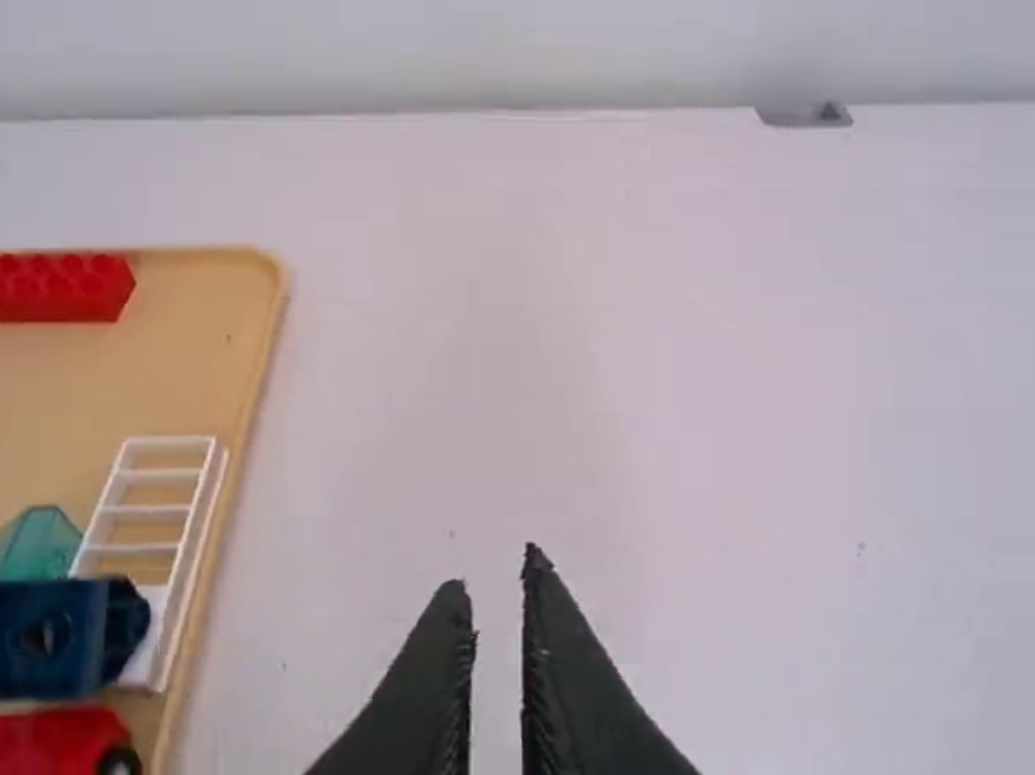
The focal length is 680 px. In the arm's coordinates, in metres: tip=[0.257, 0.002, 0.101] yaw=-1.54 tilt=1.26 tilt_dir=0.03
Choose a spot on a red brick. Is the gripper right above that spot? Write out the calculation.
Red brick: at (56, 290)
Spot straight below the gripper: below the image
Gap right in the image ≈ -0.219 m
Gap up in the image ≈ 0.222 m
Image right, in the arm's axes = (cos(yaw), sin(yaw)) = (cos(-1.54), sin(-1.54)) = (0.031, -1.000)
Image up, in the arm's axes = (-sin(yaw), cos(yaw)) = (1.000, 0.031)
Move = gap right * image right + gap up * image up = -0.219 * (0.031, -1.000) + 0.222 * (1.000, 0.031) = (0.215, 0.226) m
Target = tip + move = (0.257, 0.002) + (0.215, 0.226) = (0.472, 0.228) m
Length of the move = sqrt(0.215^2 + 0.226^2) = 0.312 m
Lined up (within 0.02 m)? 0.312 >= 0.02, so no
